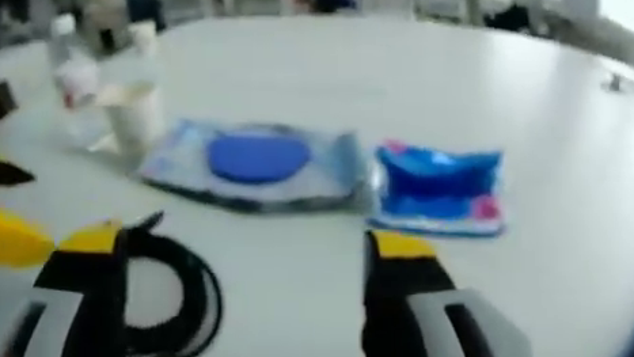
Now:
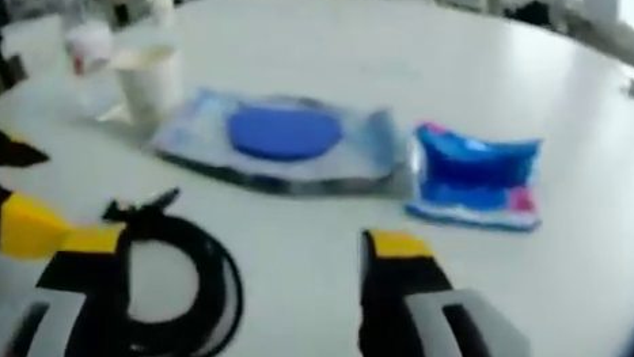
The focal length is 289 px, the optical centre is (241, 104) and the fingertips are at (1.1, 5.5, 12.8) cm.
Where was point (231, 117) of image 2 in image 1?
[210, 144]
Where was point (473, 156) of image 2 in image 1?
[435, 170]
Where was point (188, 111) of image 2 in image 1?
[170, 142]
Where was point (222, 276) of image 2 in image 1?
[203, 288]
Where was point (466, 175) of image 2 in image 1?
[428, 188]
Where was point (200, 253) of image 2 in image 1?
[183, 267]
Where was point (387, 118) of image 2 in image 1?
[352, 140]
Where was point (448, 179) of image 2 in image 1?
[412, 193]
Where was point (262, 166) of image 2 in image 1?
[238, 189]
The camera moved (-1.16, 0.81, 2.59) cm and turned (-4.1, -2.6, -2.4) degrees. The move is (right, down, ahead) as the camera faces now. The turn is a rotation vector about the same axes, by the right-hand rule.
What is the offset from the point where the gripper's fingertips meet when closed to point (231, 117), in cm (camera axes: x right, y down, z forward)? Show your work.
Match in image 1: (210, 144)
Lens distortion: small
Corrected for the turn = (210, 144) rotated by (4.1, 2.6, 2.4) degrees = (222, 122)
Parallax in x = 222 - 231 = -9 px, too small to triangulate
Estimated depth ≈ 28.3 cm
Right of the camera = (x - centre x) * depth / focal length = (231 - 241) * 28.3 / 289 = -1.0 cm
Down from the camera = (y - centre y) * depth / focal length = (117 - 104) * 28.3 / 289 = 1.3 cm
Offset = (right, down, depth) - fingertips = (-1.0, 1.3, 28.3) - (1.1, 5.5, 12.8) = (-2.1, -4.2, 15.5) cm
Would the fingertips close on that exact spot? no
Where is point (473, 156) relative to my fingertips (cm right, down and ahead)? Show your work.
Match in image 1: (435, 170)
Lens distortion: too large to triangulate
Estimated depth ≈ 17.0 cm
Right of the camera ≈ 18.2 cm
Down from the camera ≈ 4.1 cm
Offset = (right, down, depth) - fingertips = (18.2, 4.1, 17.0) - (1.1, 5.5, 12.8) = (17.1, -1.4, 4.2) cm
Would the fingertips close on that exact spot? no
